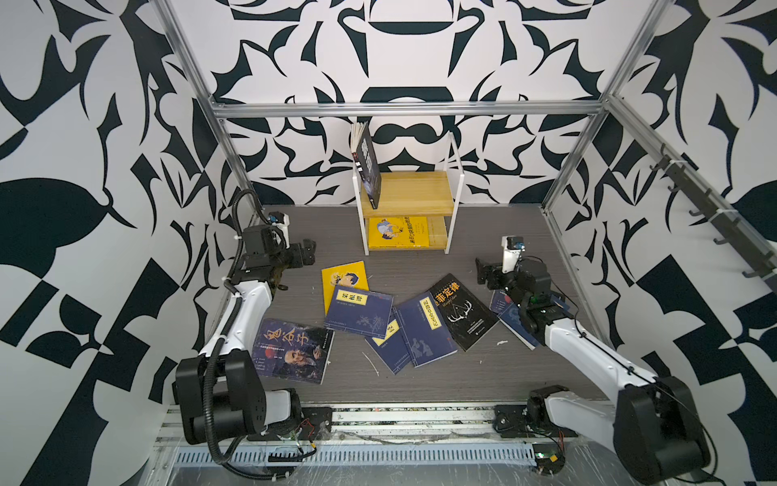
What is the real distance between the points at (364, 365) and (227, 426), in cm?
47.2
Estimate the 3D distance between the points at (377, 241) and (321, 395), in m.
0.494
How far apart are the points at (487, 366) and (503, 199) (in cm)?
71.5
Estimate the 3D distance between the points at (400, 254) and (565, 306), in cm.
54.1
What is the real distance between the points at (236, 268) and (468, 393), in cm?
65.2
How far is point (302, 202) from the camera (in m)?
1.275
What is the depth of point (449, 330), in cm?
89.1
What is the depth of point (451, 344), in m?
0.866
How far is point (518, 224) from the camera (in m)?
1.237
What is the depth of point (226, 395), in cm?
44.1
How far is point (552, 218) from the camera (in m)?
1.278
